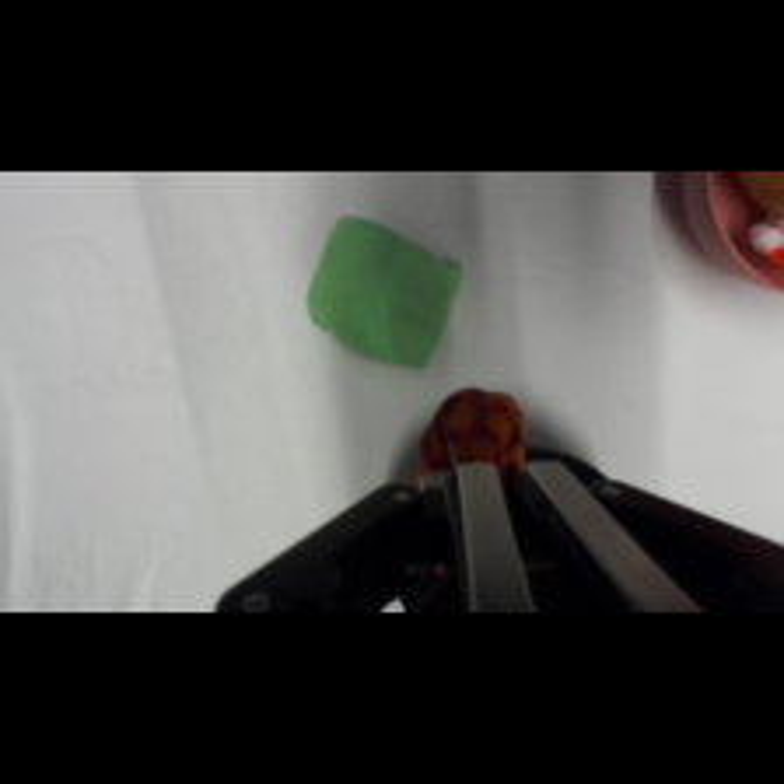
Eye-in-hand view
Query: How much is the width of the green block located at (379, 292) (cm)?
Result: 9.8
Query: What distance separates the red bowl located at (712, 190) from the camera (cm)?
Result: 24.4
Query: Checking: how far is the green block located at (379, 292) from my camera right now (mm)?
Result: 289
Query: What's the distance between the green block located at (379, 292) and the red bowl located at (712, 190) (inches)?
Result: 8.0
